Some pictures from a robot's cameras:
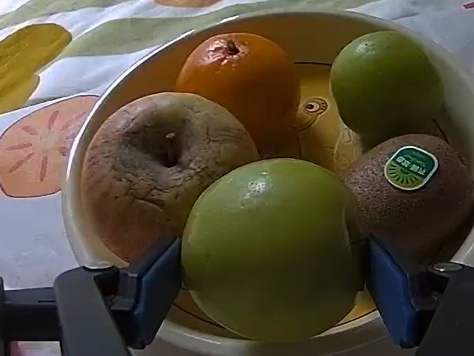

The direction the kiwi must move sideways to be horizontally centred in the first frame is left.
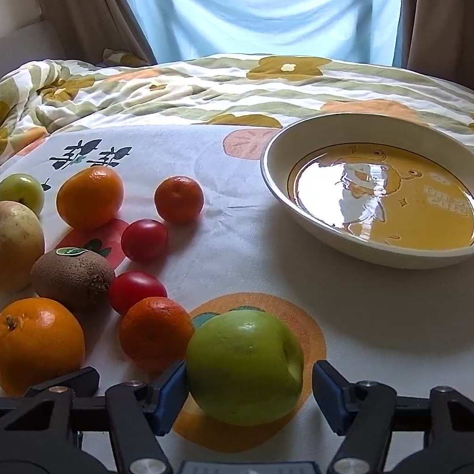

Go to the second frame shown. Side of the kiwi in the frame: left.
